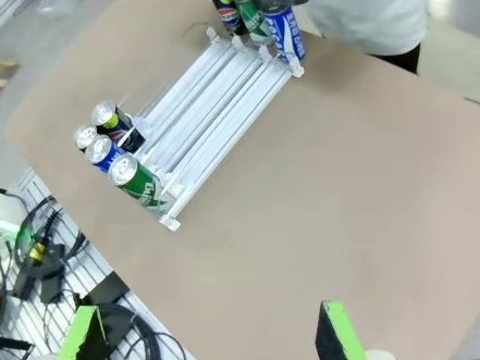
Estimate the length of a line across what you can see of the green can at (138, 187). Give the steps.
Physical span ≈ 4.9 cm
Edge pixels: (131, 196), (151, 172)
Span in the image = √((151 - 131)² + (196 - 172)²) = 31 px
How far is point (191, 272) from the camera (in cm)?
62.9
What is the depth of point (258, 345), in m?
0.54
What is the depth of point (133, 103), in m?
0.85
